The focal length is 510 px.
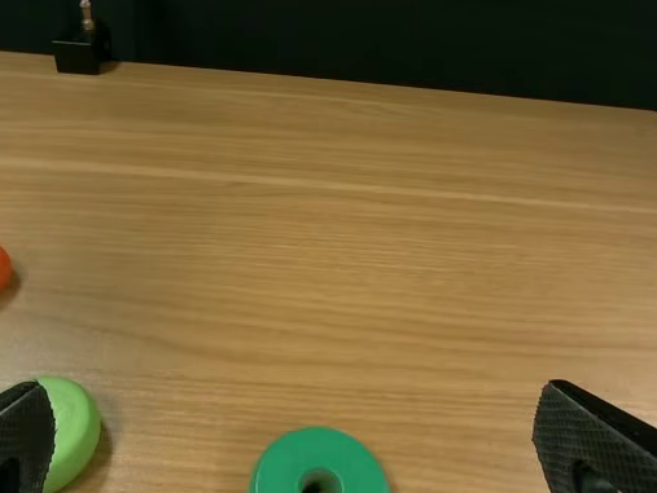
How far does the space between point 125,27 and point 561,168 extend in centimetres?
56.0

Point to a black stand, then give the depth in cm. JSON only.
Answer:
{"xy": [82, 49], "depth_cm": 51.4}

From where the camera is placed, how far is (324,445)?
219 mm

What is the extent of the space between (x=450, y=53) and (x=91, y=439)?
61.7 cm

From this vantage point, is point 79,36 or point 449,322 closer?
point 449,322

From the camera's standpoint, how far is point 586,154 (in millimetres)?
523

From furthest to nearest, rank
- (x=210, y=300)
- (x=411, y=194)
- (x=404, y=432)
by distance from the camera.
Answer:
(x=411, y=194)
(x=210, y=300)
(x=404, y=432)

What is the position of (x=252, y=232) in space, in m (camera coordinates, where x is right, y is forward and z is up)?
(-0.055, 0.356, 0.010)

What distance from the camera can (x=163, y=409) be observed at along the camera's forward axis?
0.796ft

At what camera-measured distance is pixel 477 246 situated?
0.38 m

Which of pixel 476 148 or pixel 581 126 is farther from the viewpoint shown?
pixel 581 126

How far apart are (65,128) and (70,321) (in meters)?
0.24

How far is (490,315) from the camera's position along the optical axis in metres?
0.33

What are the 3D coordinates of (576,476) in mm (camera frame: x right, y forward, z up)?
(40, 86, -38)

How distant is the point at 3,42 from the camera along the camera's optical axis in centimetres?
64.0

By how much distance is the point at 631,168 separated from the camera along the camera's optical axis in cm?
51.0

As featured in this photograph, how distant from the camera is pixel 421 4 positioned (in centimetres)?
62.2

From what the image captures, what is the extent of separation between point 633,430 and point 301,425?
192mm
